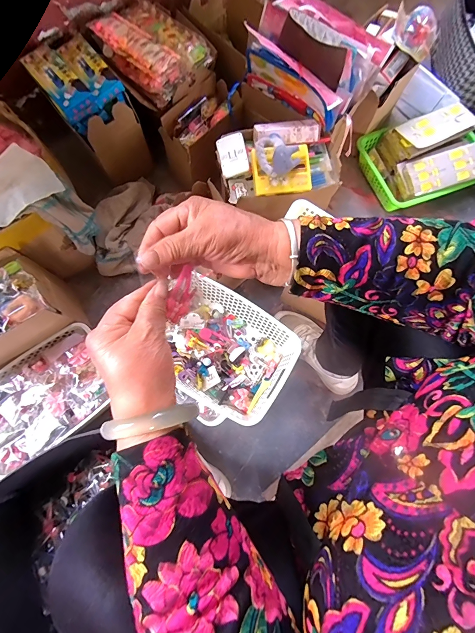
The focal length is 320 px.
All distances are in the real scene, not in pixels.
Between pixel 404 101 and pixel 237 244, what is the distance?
3.622 ft

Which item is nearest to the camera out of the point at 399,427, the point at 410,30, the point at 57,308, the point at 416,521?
the point at 416,521

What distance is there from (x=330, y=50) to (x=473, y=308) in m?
0.57

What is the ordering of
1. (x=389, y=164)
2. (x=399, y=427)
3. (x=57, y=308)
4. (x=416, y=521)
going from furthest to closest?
1. (x=389, y=164)
2. (x=57, y=308)
3. (x=399, y=427)
4. (x=416, y=521)

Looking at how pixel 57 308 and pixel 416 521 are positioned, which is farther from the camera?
pixel 57 308

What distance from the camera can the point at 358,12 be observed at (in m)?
1.30

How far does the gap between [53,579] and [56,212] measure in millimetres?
573

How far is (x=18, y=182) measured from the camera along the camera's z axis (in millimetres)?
562

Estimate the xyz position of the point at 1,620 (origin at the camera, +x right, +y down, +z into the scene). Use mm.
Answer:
(-399, 515, 538)

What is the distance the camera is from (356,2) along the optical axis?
1269 mm

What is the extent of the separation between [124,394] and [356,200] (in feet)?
2.96

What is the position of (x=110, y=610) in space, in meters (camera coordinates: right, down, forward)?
(-0.096, 0.222, 0.240)

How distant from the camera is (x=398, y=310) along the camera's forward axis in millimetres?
300

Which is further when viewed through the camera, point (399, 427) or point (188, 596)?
point (399, 427)

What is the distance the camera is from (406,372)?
1.221 feet

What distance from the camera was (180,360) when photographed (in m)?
0.63

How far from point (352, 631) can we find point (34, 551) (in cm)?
71.1

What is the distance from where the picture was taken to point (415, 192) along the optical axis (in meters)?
0.84

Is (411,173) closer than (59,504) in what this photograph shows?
No

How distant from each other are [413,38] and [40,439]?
119.5cm

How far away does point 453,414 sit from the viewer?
21.8 centimetres

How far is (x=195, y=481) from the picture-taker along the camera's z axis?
23.3 centimetres

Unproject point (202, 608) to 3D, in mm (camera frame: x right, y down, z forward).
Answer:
(-22, 186, 203)
